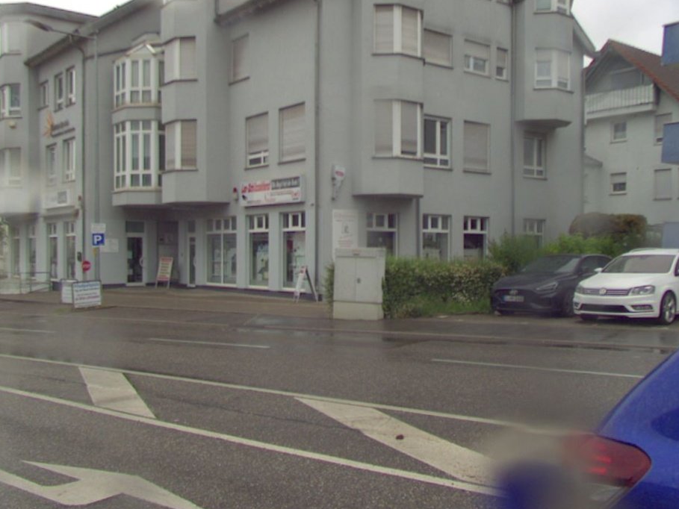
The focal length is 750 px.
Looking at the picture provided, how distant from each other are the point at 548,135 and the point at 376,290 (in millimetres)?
15612

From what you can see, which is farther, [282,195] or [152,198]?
[152,198]

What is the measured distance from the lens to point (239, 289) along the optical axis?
25.5 meters

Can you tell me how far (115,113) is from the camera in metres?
27.6

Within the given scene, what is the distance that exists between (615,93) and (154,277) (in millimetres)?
25702

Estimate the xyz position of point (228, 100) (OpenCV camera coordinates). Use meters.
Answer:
(-3.88, -5.26, 25.95)

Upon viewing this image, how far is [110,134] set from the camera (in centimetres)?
2858

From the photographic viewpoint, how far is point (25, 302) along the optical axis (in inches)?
1026

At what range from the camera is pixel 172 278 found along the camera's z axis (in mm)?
28799

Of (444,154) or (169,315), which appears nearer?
(169,315)

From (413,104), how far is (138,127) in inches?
421

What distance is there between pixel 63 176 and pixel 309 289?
1358 cm

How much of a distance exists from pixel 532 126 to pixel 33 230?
22230 millimetres

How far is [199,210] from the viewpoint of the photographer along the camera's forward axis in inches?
1082

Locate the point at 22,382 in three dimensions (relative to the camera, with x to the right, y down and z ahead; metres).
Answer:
(-3.92, 1.54, 9.08)

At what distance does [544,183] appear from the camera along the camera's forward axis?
2887 cm

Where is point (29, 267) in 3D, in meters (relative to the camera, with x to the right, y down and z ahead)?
(-14.35, 0.60, 33.98)

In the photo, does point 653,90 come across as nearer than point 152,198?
No

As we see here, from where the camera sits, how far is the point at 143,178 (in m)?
27.0

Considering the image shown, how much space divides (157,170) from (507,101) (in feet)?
42.7

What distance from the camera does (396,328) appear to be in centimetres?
1664

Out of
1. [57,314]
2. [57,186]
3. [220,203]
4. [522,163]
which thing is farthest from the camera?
[57,186]

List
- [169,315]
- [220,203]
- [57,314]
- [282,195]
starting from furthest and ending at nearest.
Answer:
[220,203]
[282,195]
[57,314]
[169,315]
